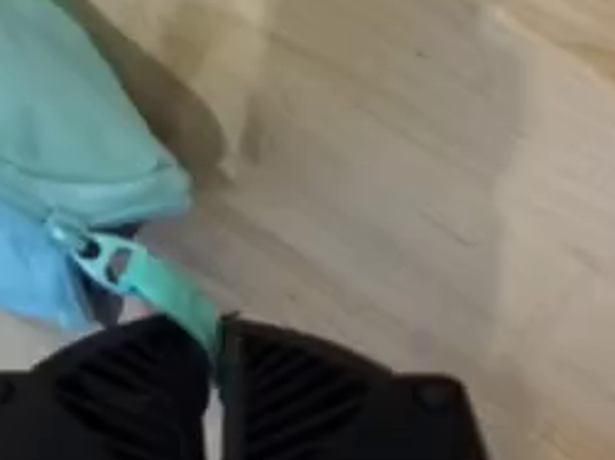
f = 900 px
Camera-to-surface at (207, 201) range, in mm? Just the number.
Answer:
272
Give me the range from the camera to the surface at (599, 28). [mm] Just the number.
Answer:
261
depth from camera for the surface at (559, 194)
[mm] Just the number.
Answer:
278
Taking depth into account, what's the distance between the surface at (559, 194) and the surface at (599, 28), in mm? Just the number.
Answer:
49
